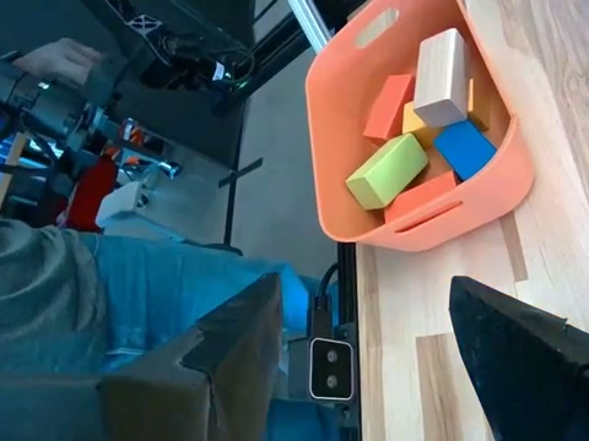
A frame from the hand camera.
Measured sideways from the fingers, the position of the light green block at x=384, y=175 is 2.8 centimeters right.
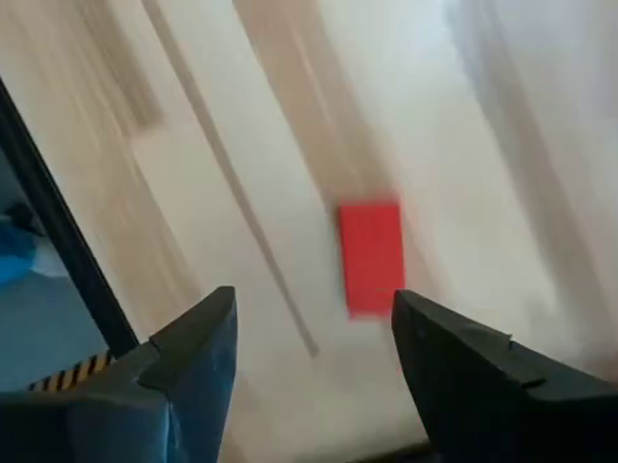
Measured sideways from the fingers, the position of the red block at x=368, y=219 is 3.6 centimeters right.
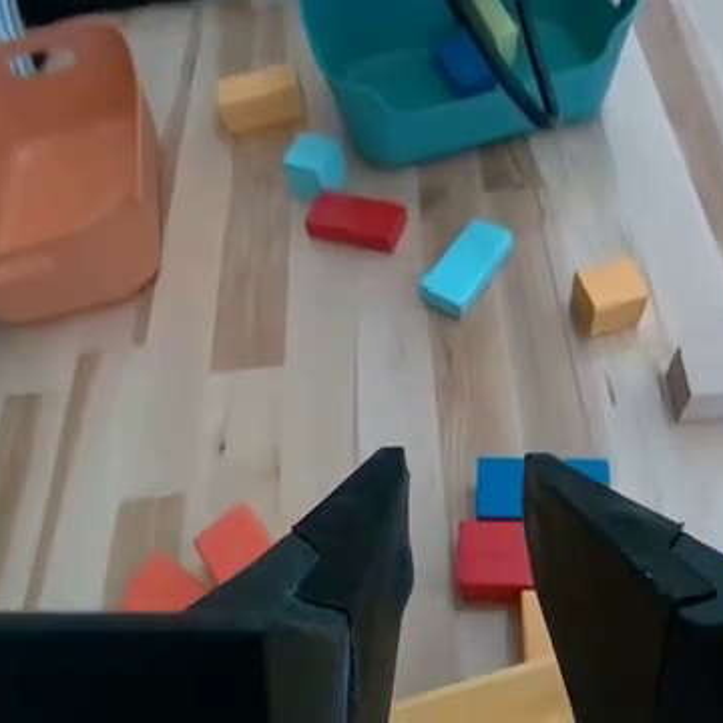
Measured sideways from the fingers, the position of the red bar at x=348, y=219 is 4.8 centimeters left.
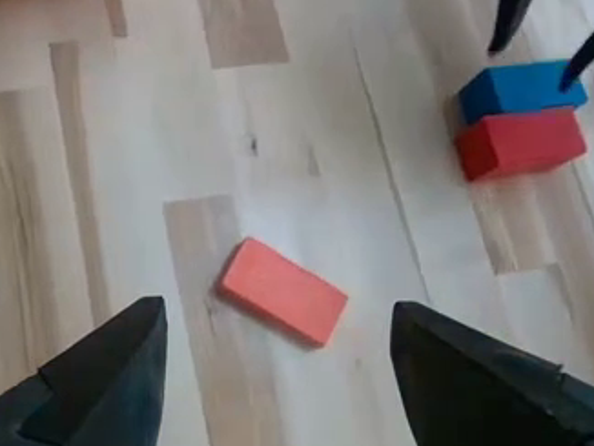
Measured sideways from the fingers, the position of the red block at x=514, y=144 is 14.6 centimeters right.
